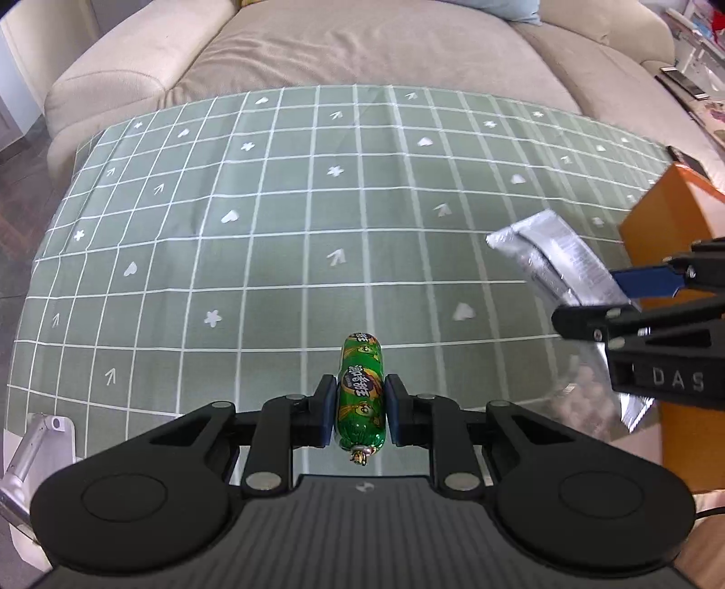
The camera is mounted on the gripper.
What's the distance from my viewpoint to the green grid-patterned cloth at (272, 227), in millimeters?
275 millimeters
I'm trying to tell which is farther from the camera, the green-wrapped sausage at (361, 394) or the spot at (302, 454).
the spot at (302, 454)
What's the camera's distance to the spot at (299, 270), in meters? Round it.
0.26 meters
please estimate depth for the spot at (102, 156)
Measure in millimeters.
323 millimeters
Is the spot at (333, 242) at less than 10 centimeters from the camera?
no
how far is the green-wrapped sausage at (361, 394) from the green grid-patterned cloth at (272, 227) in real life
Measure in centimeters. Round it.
19 centimeters
